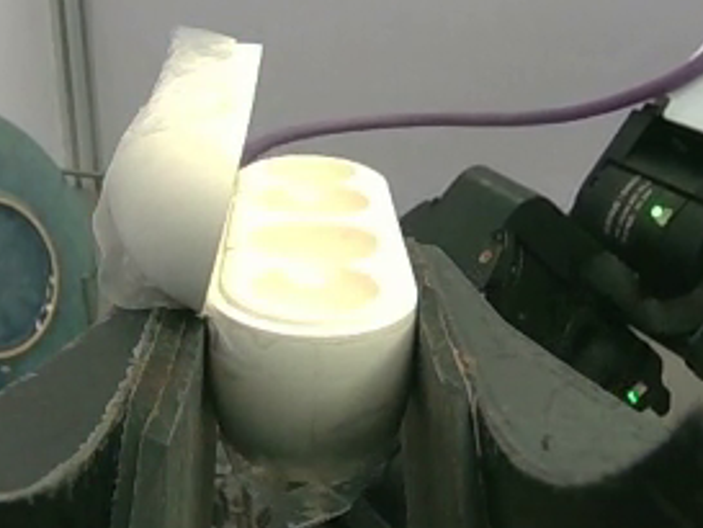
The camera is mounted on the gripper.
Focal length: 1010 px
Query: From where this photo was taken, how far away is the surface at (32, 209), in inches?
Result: 22.7 inches
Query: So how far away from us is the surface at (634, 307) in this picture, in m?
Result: 0.372 metres
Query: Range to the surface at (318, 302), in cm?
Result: 11.2 centimetres
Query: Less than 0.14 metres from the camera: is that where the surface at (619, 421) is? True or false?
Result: True
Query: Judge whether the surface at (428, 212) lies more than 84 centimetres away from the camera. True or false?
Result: False
